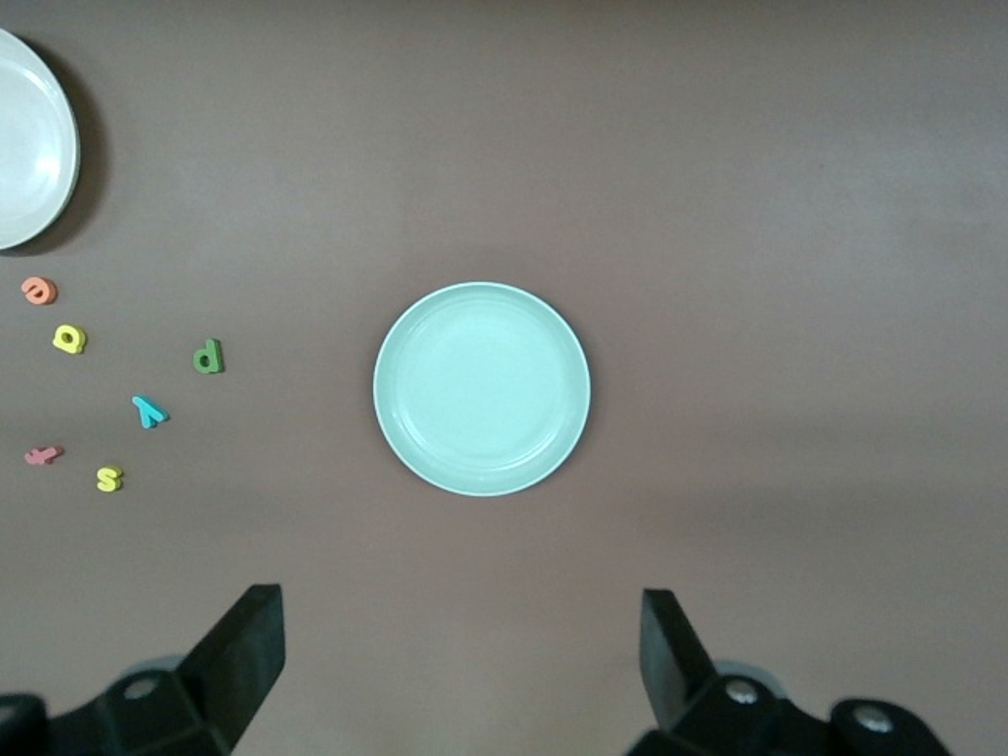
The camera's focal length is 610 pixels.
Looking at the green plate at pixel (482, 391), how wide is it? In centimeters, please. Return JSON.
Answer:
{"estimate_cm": 19.9}
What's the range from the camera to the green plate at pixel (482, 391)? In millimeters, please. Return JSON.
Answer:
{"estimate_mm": 574}
